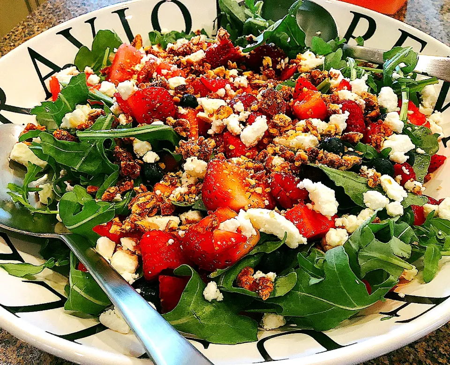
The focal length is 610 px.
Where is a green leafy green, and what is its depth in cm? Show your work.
Pixel: (210, 314)
Endpoints: (174, 272), (256, 339)
Span in pixels = sqrt((256 - 174)**2 + (339 - 272)**2) = 106 px
Real span ~ 4.9 cm
Distance = focal length * real span / span in pixels = 610 * 4.9 / 106 = 28.2 cm
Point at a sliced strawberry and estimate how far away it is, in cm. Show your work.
Pixel: (216, 242)
Endpoints: (183, 243), (258, 238)
Span in pixels = sqrt((258 - 183)**2 + (243 - 238)**2) = 75 px
Real span ~ 3.6 cm
Distance = focal length * real span / span in pixels = 610 * 3.6 / 75 = 29.3 cm
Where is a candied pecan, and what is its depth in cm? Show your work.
Pixel: (197, 148)
Endpoints: (176, 149), (215, 146)
Span in pixels = sqrt((215 - 176)**2 + (149 - 146)**2) = 39 px
Real span ~ 2.1 cm
Distance = focal length * real span / span in pixels = 610 * 2.1 / 39 = 32.8 cm
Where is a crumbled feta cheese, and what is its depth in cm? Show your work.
Pixel: (275, 225)
Endpoints: (239, 212), (306, 242)
Span in pixels = sqrt((306 - 239)**2 + (242 - 212)**2) = 73 px
Real span ~ 3.5 cm
Distance = focal length * real span / span in pixels = 610 * 3.5 / 73 = 29.2 cm
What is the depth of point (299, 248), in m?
0.307
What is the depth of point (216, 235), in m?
0.287
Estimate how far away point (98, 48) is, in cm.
43.5
